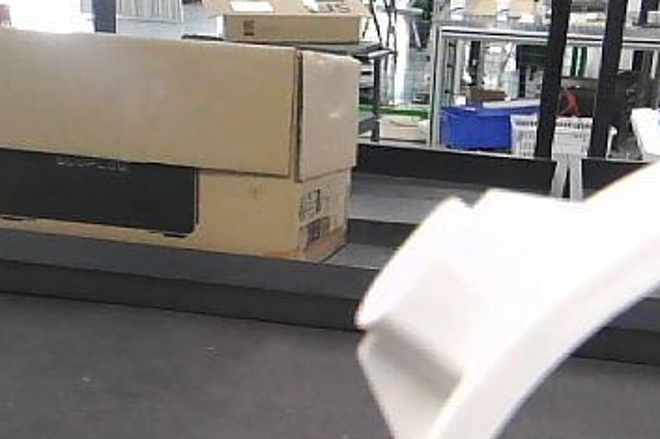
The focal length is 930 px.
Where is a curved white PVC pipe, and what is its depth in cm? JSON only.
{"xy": [502, 284], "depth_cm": 8.8}
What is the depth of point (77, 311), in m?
1.017
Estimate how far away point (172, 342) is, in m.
0.952
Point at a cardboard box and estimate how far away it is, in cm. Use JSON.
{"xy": [189, 144], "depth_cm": 97.6}
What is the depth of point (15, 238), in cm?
101.6
